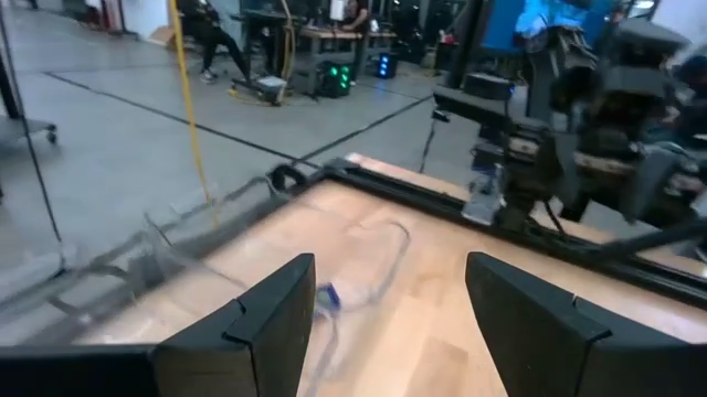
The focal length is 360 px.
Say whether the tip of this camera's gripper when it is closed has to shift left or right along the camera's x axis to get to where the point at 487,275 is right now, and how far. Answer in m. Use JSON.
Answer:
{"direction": "right", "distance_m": 0.023}

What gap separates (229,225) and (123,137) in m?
3.010

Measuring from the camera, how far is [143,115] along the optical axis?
3.419 metres

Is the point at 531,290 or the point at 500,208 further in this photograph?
the point at 500,208

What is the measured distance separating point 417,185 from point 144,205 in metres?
1.928

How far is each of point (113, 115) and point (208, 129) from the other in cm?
90.5

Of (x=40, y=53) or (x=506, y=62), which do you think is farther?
(x=40, y=53)

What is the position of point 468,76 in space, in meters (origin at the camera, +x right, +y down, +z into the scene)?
(0.336, -0.378, 1.067)

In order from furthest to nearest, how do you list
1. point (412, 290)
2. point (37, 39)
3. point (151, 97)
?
point (37, 39), point (151, 97), point (412, 290)

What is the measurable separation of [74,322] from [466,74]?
106.9 centimetres

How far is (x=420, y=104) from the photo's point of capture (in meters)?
4.967

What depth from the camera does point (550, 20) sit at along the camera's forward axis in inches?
39.57

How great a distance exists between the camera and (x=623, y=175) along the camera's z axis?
34.9cm

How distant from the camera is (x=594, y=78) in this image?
0.376m

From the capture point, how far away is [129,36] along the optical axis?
19.878 feet

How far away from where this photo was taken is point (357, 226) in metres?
0.601

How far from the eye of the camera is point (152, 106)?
361.4cm

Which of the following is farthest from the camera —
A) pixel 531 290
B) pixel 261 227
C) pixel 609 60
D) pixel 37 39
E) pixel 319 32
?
pixel 37 39

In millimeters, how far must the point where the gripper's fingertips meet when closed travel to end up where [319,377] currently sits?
285

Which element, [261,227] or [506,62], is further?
[506,62]

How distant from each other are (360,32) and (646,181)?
5196 millimetres

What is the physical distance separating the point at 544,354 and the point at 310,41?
4905 millimetres

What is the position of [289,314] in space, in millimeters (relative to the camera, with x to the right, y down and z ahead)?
(-15, 25, 80)

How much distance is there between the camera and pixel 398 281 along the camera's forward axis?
0.491 m

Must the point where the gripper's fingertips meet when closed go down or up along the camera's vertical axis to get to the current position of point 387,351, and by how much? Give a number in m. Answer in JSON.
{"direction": "down", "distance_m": 0.142}

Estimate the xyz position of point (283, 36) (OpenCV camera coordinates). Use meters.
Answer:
(-0.907, -2.057, 4.415)

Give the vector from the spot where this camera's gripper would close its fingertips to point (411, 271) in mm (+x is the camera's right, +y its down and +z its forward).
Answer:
(69, 81, 406)
